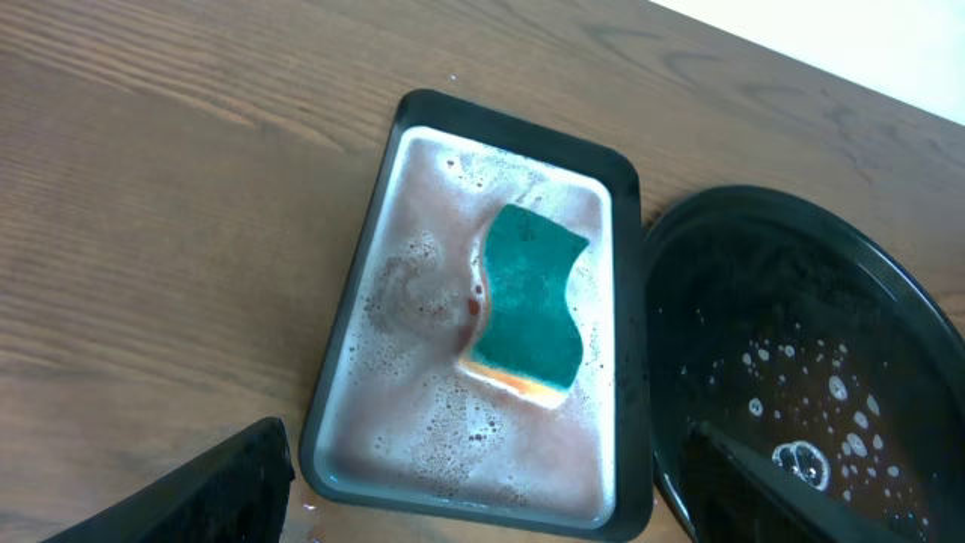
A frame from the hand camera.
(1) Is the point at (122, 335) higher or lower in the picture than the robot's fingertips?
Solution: higher
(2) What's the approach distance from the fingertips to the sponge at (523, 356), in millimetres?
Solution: around 162 mm
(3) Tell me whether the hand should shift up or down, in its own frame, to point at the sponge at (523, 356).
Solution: down
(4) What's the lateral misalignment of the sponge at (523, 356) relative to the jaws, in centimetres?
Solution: 2.2 cm right
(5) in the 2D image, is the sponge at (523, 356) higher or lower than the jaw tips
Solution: higher
